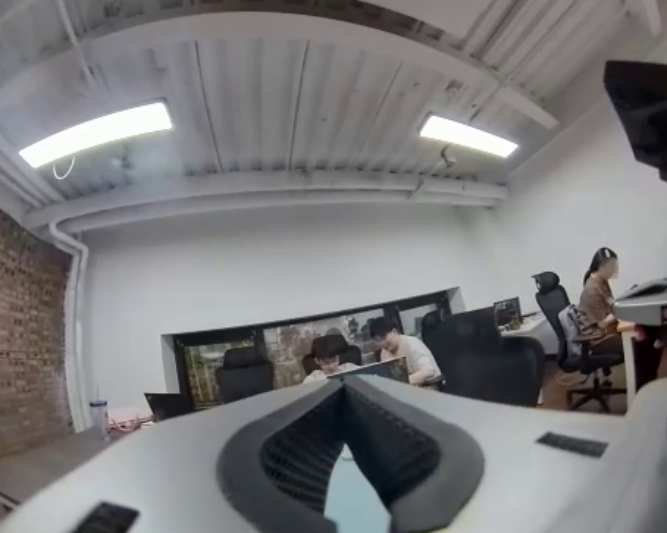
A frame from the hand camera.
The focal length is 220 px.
How far is the point at x=177, y=197 from me, looking through this camera in m?
roughly 1.54 meters
how far apart the point at x=273, y=275 and the point at x=301, y=234
[m]
roughly 0.55 meters
Compute the depth of the point at x=373, y=154 in camera coordinates. [m]
roughly 2.27 meters
What distance separates the point at x=301, y=234 from the camera in m?
roughly 2.40 meters
